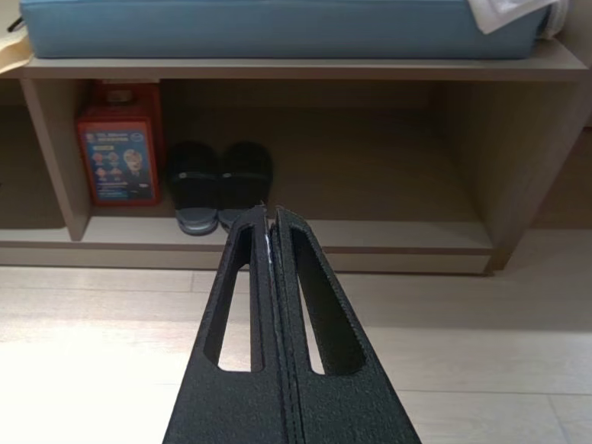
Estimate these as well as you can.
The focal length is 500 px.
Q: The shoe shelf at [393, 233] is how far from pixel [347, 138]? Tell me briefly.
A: That's roughly 32.3cm.
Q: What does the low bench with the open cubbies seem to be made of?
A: Wood or wood-look board
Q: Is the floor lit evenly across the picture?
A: No, the floor is very bright and washed out at the lower left and dimmer toward the right.
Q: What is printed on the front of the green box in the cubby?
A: The box in the cubby is red, not green, and its front has a bluish panel with small pictures and writing.
